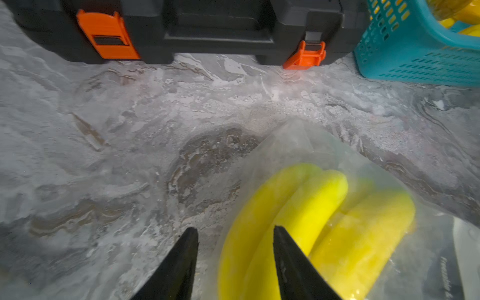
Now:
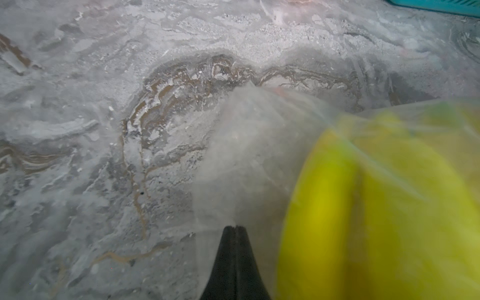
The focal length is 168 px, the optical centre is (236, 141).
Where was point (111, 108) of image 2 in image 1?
[157, 173]
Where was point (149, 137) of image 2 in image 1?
[183, 194]
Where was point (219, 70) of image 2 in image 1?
[231, 141]
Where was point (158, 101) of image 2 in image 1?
[189, 167]
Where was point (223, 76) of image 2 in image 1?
[234, 145]
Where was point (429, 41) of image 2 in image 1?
[393, 107]
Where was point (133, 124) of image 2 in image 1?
[173, 184]
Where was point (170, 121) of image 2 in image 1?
[197, 182]
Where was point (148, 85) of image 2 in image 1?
[182, 155]
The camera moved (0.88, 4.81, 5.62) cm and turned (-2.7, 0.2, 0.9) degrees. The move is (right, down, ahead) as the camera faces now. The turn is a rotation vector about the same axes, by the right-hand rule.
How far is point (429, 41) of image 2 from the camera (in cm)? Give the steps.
Same point in image 1: (393, 107)
Lens distortion: small, but non-square pixels can throw off triangulation
Depth ≈ 20.7 cm
